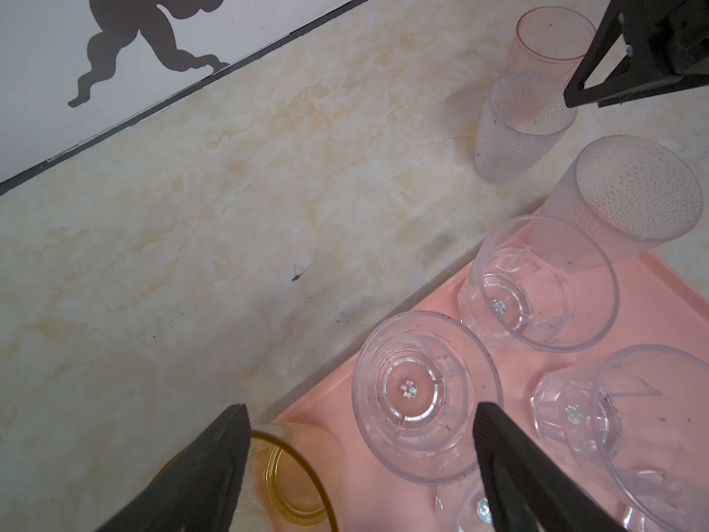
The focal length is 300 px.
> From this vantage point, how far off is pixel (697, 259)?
Around 27.3 cm
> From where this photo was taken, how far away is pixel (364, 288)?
Around 28.6 cm
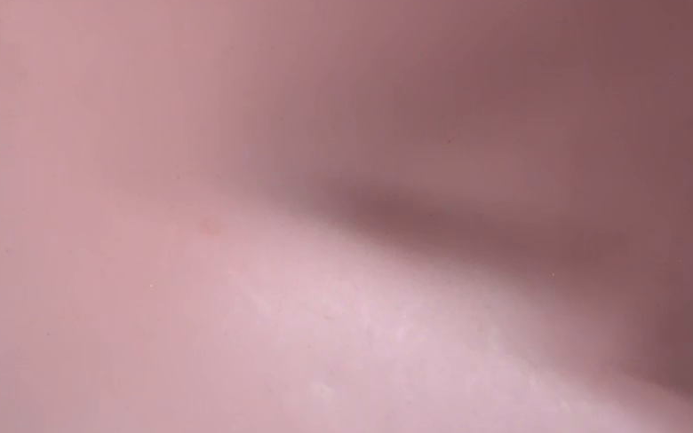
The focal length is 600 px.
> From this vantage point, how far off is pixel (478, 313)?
Around 12.9 cm
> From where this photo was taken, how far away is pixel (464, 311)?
Around 13.0 cm
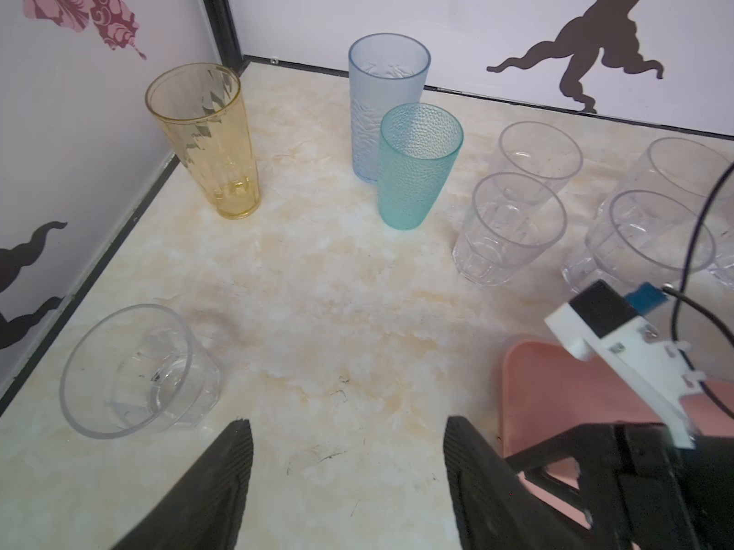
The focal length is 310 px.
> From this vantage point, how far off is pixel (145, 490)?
Around 24.2 cm
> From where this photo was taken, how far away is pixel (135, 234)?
Around 34.7 cm
